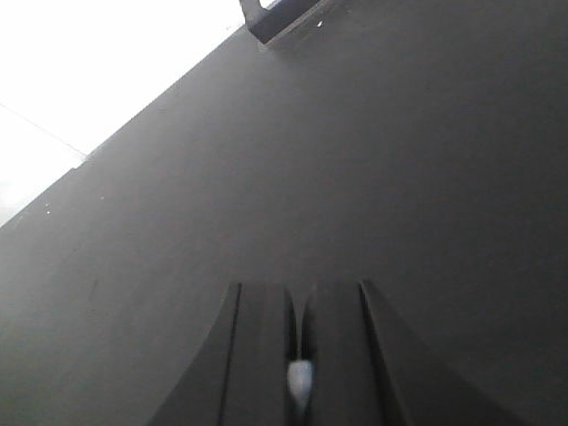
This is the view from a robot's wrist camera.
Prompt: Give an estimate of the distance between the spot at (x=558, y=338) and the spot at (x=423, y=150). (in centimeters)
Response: Approximately 12.6 cm.

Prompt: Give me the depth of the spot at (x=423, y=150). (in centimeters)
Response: Approximately 28.0 cm.

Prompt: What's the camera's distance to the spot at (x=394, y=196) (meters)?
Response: Approximately 0.279 m.

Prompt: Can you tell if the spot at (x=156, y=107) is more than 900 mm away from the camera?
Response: No.

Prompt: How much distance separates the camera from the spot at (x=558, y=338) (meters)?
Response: Approximately 0.179 m.

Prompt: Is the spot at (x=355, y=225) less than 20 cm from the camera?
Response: No.

